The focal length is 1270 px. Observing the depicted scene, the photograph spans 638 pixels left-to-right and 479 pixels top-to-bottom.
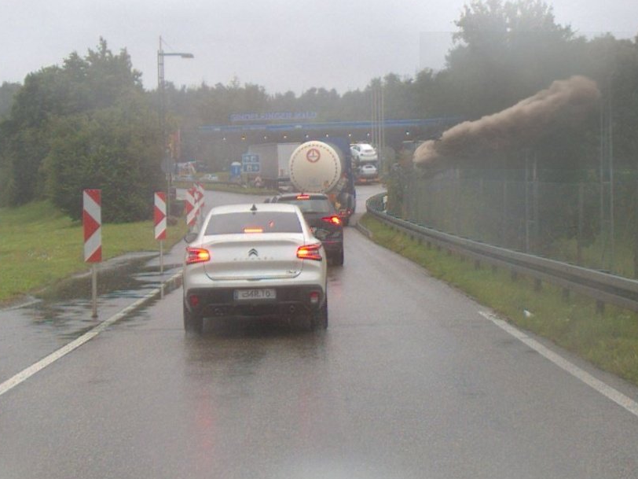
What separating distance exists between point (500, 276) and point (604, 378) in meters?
11.4

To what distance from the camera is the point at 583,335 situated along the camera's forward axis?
14.1m

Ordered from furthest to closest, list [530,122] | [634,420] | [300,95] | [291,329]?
[300,95]
[530,122]
[291,329]
[634,420]

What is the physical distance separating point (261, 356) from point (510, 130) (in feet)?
68.7

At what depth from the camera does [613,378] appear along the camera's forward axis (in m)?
11.1

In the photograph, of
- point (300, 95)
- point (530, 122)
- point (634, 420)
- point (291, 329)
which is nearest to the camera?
point (634, 420)

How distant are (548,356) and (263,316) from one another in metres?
3.37

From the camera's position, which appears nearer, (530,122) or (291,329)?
(291,329)

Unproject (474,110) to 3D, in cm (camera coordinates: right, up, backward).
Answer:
(415, 330, -3393)

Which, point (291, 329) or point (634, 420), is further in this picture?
point (291, 329)

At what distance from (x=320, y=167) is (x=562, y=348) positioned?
36.8 m

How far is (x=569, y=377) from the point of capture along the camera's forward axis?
36.3ft

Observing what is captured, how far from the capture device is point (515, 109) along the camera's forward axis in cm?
3395

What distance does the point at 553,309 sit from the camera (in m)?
16.9

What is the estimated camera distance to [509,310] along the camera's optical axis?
58.0 ft

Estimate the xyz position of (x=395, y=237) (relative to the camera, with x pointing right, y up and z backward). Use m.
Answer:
(2.39, 0.09, -39.37)

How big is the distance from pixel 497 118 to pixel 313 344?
20612 mm

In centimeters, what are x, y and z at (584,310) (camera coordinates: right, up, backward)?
(333, -84, -1595)

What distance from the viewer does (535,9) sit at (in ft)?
181

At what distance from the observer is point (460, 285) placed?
22903 millimetres

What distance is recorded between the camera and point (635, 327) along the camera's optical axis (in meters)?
13.8

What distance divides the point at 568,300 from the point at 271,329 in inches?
195
